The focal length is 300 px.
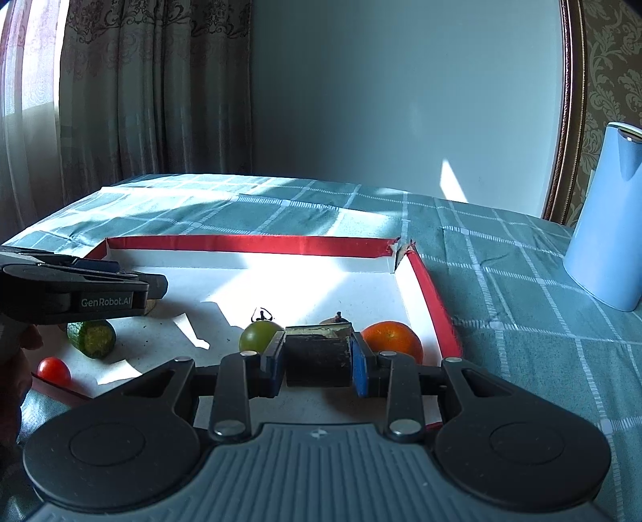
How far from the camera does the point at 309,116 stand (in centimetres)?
110.0

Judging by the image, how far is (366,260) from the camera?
0.285m

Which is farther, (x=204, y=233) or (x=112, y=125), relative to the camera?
(x=112, y=125)

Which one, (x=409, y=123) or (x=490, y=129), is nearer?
(x=490, y=129)

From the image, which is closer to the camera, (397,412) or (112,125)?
(397,412)

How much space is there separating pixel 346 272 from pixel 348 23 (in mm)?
1083

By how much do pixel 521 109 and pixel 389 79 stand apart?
1.539 ft

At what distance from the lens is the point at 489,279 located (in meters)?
0.291

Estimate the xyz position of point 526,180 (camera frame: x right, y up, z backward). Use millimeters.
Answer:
(675, 289, -777)

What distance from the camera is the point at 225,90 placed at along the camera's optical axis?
3.516ft

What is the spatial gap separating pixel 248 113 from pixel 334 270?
1.203 meters

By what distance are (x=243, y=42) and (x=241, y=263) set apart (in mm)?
1277

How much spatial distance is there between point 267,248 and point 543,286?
319mm

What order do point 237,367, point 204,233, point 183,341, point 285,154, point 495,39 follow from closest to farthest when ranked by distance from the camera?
point 237,367 < point 183,341 < point 204,233 < point 495,39 < point 285,154

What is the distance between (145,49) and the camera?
0.655 m

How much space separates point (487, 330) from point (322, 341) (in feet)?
0.549

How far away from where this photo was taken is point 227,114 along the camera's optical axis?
114.0 cm

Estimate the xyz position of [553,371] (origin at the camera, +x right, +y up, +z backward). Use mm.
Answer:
(186, -82, -174)

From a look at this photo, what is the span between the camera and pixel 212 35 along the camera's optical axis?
891mm

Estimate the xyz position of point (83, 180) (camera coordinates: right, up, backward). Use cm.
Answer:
(-79.4, 29.6, -74.8)

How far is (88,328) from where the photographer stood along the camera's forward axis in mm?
165

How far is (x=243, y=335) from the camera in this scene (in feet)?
0.526

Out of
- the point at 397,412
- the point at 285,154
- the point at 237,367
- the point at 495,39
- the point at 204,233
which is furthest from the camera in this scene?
the point at 285,154
